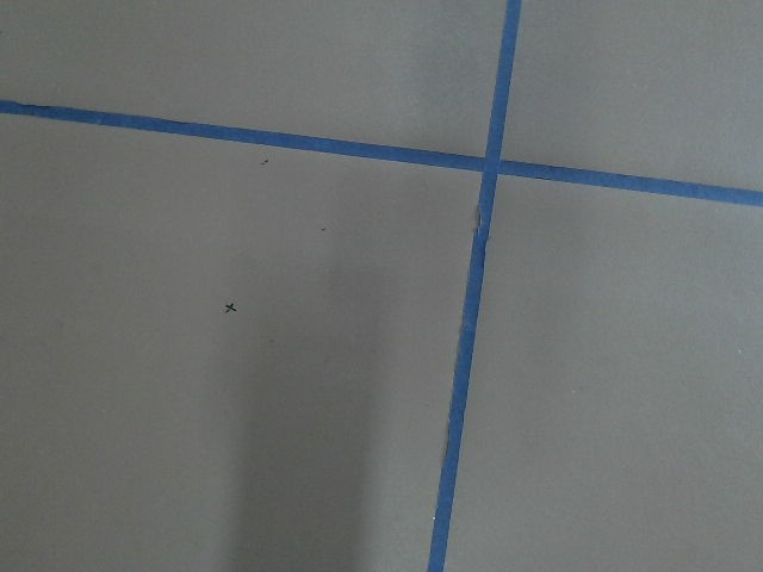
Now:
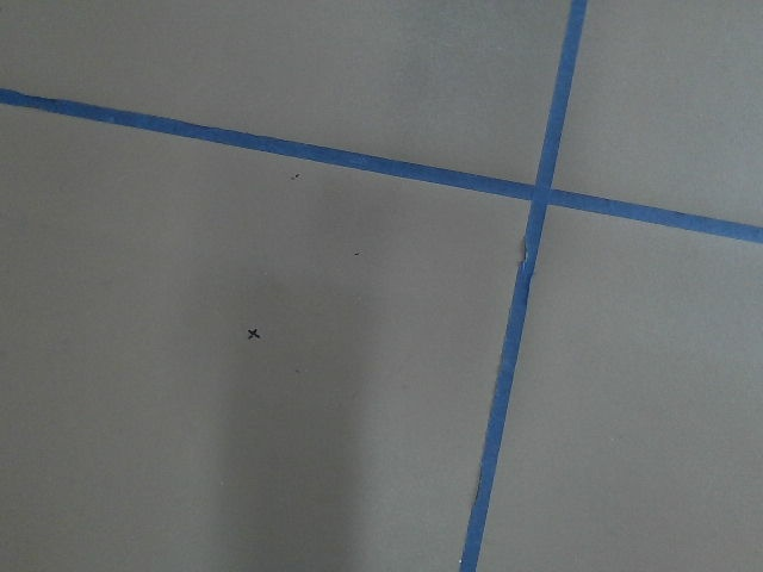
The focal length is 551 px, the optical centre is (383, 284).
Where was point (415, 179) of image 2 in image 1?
[374, 158]
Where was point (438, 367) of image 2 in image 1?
[403, 330]
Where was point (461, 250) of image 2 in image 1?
[420, 221]
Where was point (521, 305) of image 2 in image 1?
[479, 268]
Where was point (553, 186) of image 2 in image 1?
[502, 157]
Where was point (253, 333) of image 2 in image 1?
[230, 307]
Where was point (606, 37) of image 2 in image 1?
[542, 22]
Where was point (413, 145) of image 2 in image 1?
[371, 128]
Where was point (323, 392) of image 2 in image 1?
[297, 359]
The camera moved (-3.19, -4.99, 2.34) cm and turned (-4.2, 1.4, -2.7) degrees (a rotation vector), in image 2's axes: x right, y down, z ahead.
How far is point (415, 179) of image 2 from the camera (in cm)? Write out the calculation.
In image 1: (374, 158)
Lens distortion: small
Corrected for the turn = (374, 158) rotated by (4.2, -1.4, 2.7) degrees = (367, 114)
Parallax in y = 114 - 179 = -65 px
Pixels from centre = 114 - 284 = -170 px
Depth = (focal length * move down - pixels from centre * move ahead) / parallax = (551 * (-4.99) - (-170) * 2.34) / (-65) = (-2749.49 - (-397.8)) / (-65) = -2351.69 / (-65) = 36.2 cm
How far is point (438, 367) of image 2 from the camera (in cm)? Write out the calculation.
In image 1: (403, 330)
Lens distortion: small
Corrected for the turn = (403, 330) rotated by (4.2, -1.4, 2.7) degrees = (388, 290)
Parallax in y = 290 - 367 = -77 px
Pixels from centre = 290 - 284 = 6 px
Depth = (focal length * move down - pixels from centre * move ahead) / parallax = (551 * (-4.99) - 6 * 2.34) / (-77) = (-2749.49 - 14.04) / (-77) = -2763.53 / (-77) = 35.9 cm
